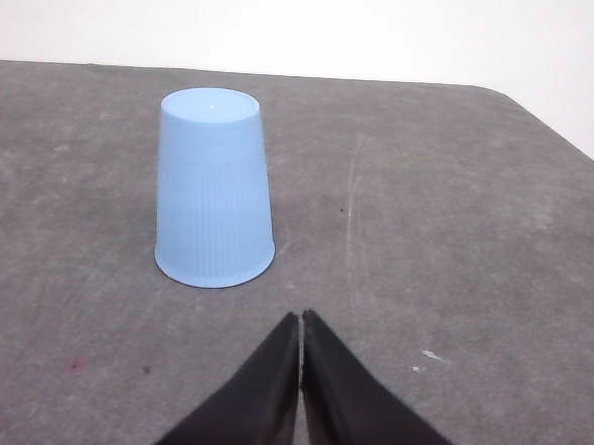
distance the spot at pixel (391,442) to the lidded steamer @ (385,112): no lidded steamer in this image
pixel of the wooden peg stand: not in view
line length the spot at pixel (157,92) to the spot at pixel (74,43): 17.0 centimeters
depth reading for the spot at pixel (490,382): 25.3 centimeters
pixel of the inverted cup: (213,192)
